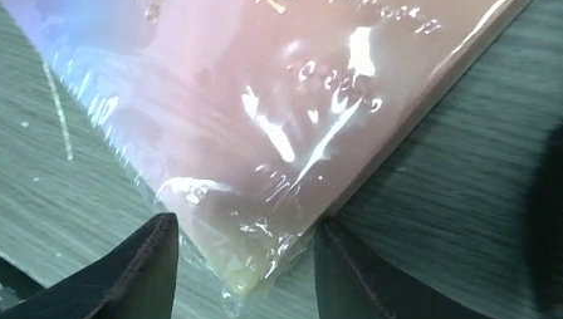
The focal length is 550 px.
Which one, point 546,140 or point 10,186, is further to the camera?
point 10,186

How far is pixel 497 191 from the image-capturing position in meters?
0.13

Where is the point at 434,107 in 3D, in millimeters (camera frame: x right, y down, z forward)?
(36, -12, 132)

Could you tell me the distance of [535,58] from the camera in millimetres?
119

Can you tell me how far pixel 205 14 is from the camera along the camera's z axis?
146 millimetres

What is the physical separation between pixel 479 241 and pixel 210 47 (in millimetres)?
85

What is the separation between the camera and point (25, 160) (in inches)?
8.79

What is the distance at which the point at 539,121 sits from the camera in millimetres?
120

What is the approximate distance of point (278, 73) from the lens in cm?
13.8

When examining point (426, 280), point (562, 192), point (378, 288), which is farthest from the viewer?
point (426, 280)

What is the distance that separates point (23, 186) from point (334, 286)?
17.0cm

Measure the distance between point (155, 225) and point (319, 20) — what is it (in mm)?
63

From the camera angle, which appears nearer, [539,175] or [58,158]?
[539,175]

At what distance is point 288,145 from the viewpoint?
140 millimetres

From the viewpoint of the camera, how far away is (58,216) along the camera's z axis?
21.8 centimetres

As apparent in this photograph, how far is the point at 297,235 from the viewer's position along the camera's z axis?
14.3 cm

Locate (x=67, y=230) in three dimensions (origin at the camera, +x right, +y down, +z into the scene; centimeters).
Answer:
(-8.7, 2.9, 21.6)

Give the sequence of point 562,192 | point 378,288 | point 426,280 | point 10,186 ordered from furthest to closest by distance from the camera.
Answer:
point 10,186, point 426,280, point 562,192, point 378,288

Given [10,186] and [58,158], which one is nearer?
[58,158]

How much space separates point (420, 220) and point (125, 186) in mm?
107

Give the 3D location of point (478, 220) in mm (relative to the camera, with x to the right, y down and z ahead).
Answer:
(46, 14, 130)

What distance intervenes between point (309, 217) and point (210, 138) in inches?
1.41

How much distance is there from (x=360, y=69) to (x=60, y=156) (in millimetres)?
136
